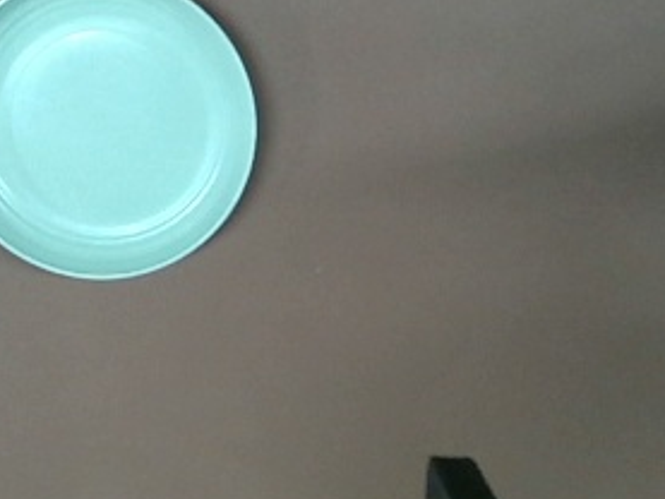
From where the picture was taken, the spot at x=457, y=51 is about 60.3 cm away.
The distance between the lens and the spot at x=586, y=409 is 69.6 cm.
The distance from the camera to the spot at x=603, y=341 comes out to 68.1 cm.
The distance separating the spot at x=457, y=51 and the spot at x=54, y=368 is roughly 34.6 cm.
From the lens, the spot at x=164, y=368 is about 64.6 cm away.
From the viewpoint of this photo, the spot at x=54, y=368 is 63.6 cm away.
The camera depth at the spot at x=6, y=406 is 64.1 cm.
